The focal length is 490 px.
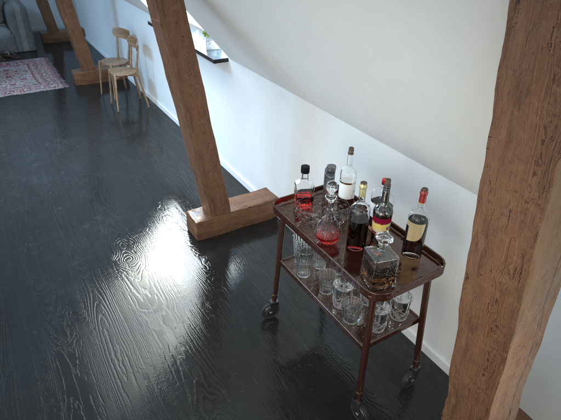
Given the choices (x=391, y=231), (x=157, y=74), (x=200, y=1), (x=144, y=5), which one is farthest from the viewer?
(x=157, y=74)

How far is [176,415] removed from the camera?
2.13 meters

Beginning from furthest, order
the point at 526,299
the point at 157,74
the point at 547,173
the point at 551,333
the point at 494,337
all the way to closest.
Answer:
the point at 157,74 > the point at 551,333 > the point at 494,337 > the point at 526,299 > the point at 547,173

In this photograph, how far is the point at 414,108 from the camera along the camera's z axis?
1.63 meters

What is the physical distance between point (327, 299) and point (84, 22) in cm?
691

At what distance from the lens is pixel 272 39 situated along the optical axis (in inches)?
87.5

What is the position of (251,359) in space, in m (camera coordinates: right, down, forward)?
(-0.14, 0.74, 2.40)

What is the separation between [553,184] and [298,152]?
7.21 feet

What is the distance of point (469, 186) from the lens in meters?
1.90

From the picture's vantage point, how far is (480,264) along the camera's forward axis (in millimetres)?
1104

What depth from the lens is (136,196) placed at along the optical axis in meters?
3.68

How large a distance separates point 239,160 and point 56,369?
2027mm

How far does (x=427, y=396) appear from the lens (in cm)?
224

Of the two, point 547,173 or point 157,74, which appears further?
point 157,74

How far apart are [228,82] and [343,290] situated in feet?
6.73

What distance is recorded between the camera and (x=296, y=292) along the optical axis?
282cm

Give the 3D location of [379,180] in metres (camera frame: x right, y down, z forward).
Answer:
(0.49, -0.15, 2.41)

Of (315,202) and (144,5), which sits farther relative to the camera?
(144,5)

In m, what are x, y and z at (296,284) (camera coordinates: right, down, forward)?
(0.10, 0.44, 2.88)

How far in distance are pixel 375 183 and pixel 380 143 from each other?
22cm

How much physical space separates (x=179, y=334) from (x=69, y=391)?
1.85ft

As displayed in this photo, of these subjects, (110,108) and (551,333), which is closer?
(551,333)

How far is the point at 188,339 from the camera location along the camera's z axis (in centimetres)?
250
